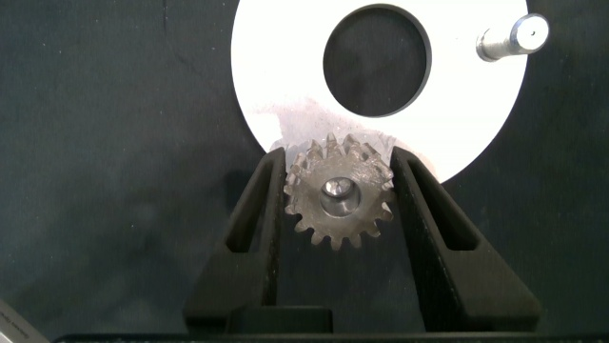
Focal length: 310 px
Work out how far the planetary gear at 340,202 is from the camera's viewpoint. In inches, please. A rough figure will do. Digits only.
5

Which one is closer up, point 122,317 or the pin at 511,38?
pin at 511,38

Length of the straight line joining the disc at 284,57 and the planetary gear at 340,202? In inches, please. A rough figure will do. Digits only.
3

